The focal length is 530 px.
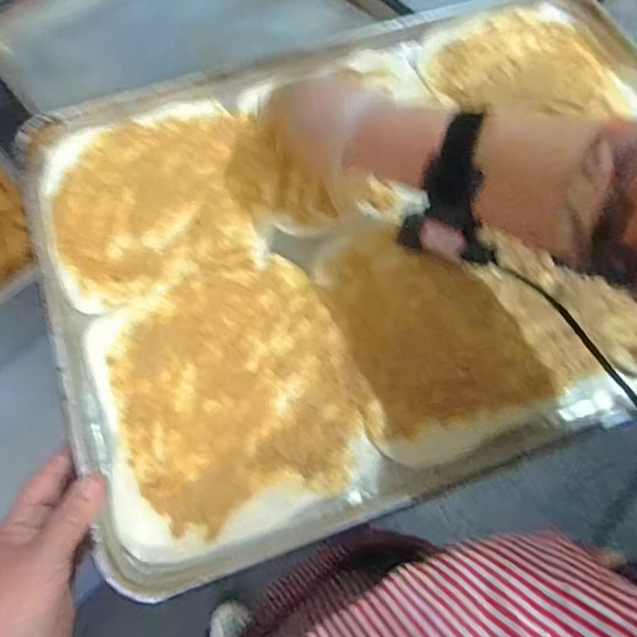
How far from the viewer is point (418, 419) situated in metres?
0.416

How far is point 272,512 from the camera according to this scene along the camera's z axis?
380 millimetres

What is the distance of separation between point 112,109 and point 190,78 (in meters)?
0.082

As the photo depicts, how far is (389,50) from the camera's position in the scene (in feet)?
1.729

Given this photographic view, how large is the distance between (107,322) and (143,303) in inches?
1.24

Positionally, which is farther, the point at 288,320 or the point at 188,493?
the point at 288,320

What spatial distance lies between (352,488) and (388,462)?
0.032 meters

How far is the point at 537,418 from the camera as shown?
43.3 centimetres

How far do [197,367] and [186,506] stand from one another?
95mm

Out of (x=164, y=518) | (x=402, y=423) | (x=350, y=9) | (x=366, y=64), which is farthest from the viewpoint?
(x=350, y=9)

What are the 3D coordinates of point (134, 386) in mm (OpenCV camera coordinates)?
(-139, 51, 390)

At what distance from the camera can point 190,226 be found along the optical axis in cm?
44.0

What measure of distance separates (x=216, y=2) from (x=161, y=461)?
51.5 centimetres

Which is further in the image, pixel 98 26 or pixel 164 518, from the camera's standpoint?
pixel 98 26

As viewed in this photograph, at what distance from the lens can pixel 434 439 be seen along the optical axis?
1.354ft

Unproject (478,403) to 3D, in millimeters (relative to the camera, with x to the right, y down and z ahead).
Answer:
(114, 60, 426)

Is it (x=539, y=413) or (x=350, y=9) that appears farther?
(x=350, y=9)

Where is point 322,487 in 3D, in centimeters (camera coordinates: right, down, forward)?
(-0.1, 11.6, 39.0)

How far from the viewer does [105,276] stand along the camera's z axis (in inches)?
16.24

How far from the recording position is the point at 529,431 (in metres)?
0.430

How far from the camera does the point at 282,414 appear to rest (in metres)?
0.400

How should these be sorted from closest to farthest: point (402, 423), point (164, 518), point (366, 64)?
point (164, 518) < point (402, 423) < point (366, 64)

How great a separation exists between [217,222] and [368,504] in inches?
9.70
